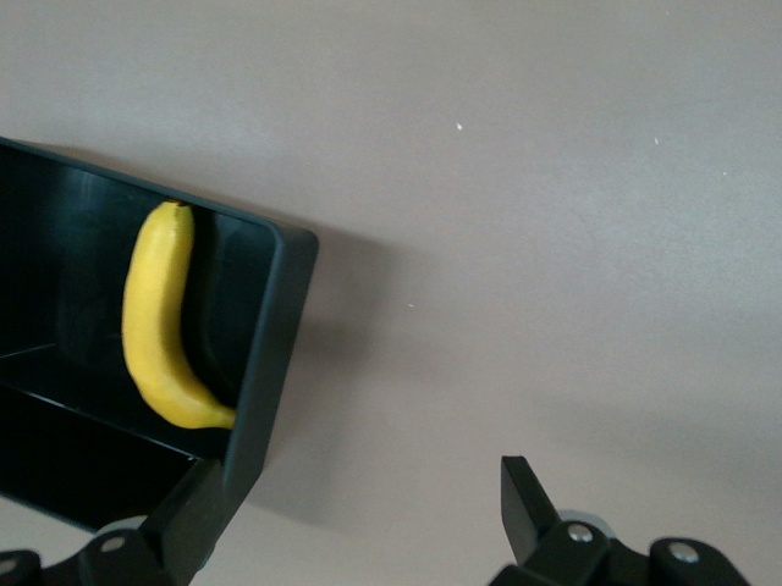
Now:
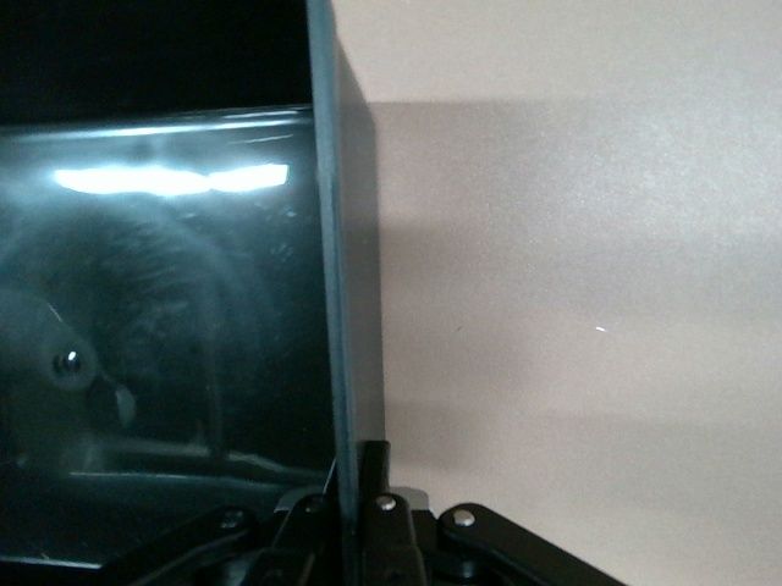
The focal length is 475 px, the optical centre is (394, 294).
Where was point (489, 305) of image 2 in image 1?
[358, 283]
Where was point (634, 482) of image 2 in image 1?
[423, 386]
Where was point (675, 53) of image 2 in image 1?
[457, 171]
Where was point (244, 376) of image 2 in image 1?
[227, 306]
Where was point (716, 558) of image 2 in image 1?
[459, 431]
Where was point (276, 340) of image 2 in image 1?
[247, 288]
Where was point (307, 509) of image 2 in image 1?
on the gripper
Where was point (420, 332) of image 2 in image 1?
[322, 293]
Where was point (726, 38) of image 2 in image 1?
[479, 168]
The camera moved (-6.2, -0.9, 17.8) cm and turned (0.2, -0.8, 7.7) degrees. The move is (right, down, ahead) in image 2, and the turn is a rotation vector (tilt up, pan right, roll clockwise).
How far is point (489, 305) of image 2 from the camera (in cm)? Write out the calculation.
Same point in image 1: (358, 283)
Lens distortion: small
With the camera's turn undone = (358, 283) rotated by (-0.2, 0.8, -7.7) degrees = (364, 289)
Disparity in x = 364 - 489 = -125 px
Pixels from centre = 364 - 394 = -30 px
Depth = (focal length · move right - pixels from centre · move ahead) / disparity = (475 · (-6.2) - (-30) · 17.8) / (-125) = (-2945 - (-534)) / (-125) = -2411 / (-125) = 19.3 cm
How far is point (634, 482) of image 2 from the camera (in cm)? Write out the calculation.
Same point in image 1: (423, 386)
Lens distortion: small
With the camera's turn undone = (423, 386) rotated by (-0.2, 0.8, -7.7) degrees = (442, 383)
Disparity in x = 442 - 634 = -192 px
Pixels from centre = 442 - 394 = 48 px
Depth = (focal length · move right - pixels from centre · move ahead) / disparity = (475 · (-6.2) - 48 · 17.8) / (-192) = (-2945 - 854.4) / (-192) = -3799.4 / (-192) = 19.8 cm
